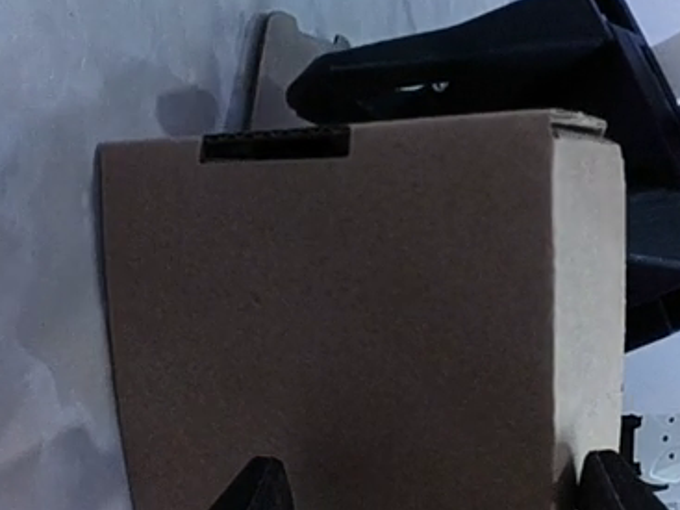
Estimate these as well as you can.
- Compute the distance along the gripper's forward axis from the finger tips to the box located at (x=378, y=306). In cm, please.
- 1.3 cm
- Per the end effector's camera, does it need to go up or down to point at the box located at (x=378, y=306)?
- Up
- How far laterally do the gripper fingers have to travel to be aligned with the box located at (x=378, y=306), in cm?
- Left: 0.8 cm
